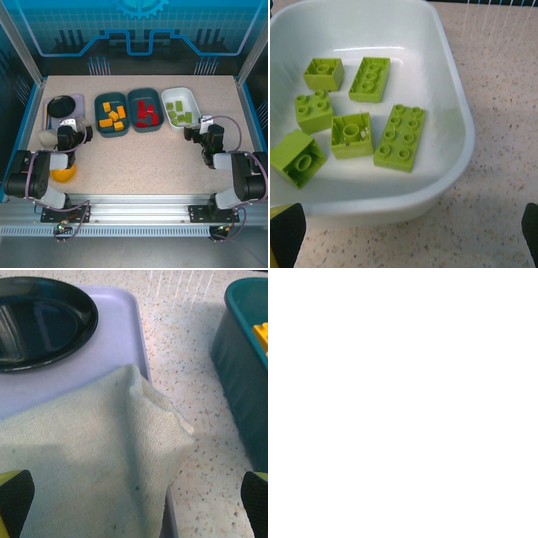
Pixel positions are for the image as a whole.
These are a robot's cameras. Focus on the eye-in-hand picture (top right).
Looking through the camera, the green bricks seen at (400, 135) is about 0.193 m away.
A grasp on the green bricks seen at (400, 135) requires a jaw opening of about 0.031 m.
